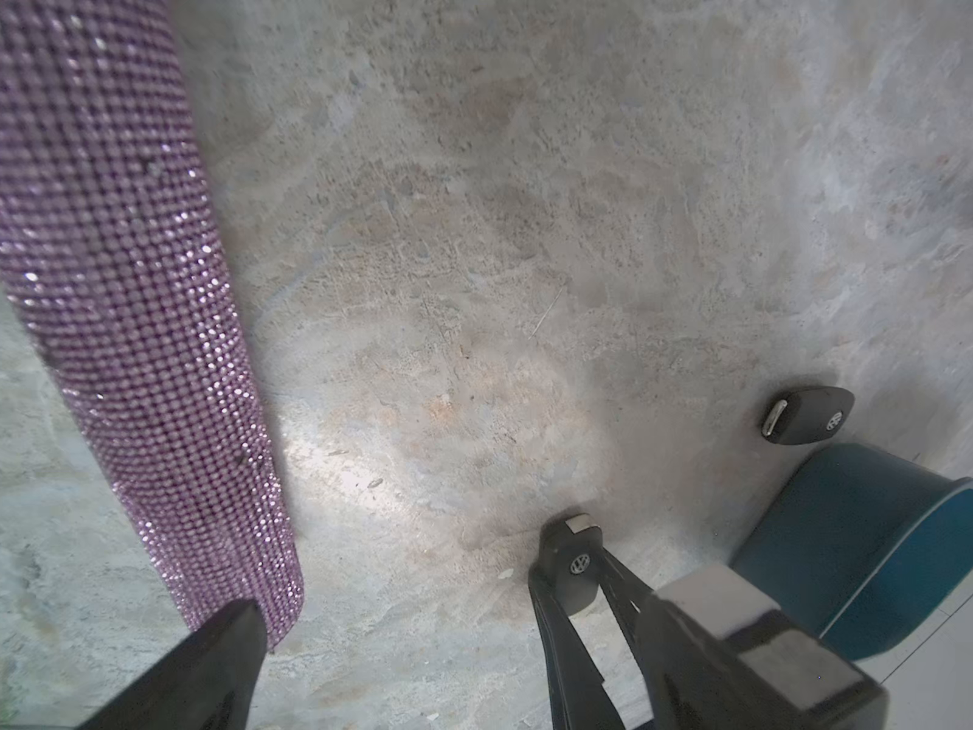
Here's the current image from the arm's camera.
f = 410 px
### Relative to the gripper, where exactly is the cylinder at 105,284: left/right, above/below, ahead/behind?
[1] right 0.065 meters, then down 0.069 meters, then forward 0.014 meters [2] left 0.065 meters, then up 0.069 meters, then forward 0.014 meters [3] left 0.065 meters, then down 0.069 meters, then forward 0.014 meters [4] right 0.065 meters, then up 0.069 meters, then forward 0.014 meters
2

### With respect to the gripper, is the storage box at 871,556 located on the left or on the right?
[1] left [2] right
2

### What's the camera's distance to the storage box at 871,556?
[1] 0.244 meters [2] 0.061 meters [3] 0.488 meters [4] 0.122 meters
1

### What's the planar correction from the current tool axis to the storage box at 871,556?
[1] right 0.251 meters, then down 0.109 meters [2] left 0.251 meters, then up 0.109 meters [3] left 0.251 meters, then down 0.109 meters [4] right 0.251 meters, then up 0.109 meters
1

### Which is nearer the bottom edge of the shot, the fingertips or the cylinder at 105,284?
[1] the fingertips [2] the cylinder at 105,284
1

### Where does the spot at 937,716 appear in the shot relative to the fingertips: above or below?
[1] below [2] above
1

